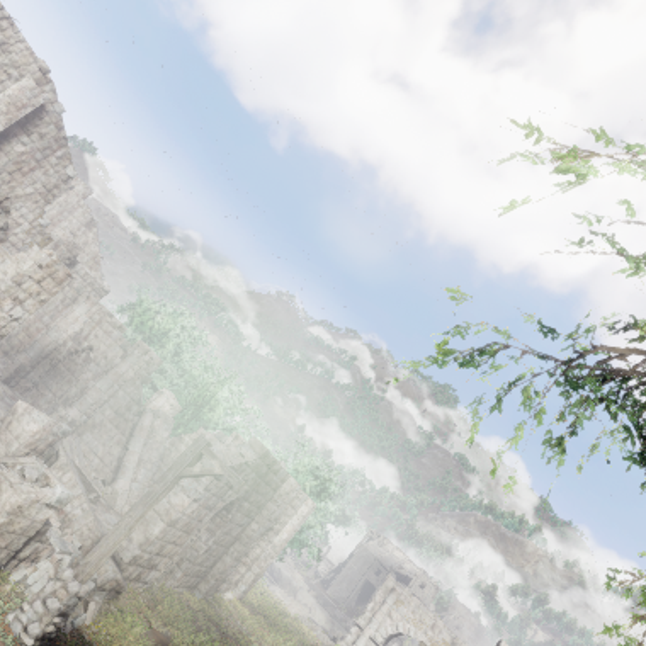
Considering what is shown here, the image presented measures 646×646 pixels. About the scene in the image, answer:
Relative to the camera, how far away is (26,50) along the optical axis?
81.6 ft

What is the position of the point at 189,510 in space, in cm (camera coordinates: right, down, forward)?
(-427, 593, 1816)

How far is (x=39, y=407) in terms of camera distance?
28504 millimetres

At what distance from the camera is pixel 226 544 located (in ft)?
75.9

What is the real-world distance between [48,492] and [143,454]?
49.0 feet

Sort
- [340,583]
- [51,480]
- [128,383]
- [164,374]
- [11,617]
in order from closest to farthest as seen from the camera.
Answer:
[11,617] → [51,480] → [128,383] → [164,374] → [340,583]

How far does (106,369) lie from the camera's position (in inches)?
1120

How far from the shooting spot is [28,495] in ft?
36.2

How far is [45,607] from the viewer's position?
36.5ft

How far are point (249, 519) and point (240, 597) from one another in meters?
6.94

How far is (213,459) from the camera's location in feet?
40.0

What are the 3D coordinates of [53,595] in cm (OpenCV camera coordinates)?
(-525, 525, 1123)

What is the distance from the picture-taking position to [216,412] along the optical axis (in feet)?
124

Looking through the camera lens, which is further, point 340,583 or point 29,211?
point 340,583

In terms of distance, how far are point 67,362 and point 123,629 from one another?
60.3 feet

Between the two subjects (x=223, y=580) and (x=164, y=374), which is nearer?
(x=223, y=580)

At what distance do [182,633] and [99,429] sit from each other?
41.9 feet

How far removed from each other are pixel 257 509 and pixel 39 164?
21078 millimetres

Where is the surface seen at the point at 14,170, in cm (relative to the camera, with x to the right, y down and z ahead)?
(-1597, -798, 2794)

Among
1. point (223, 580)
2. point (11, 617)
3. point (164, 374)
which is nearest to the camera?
point (11, 617)

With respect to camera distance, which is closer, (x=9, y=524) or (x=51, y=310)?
(x=9, y=524)

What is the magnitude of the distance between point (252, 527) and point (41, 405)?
42.7ft

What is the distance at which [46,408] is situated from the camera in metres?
28.1
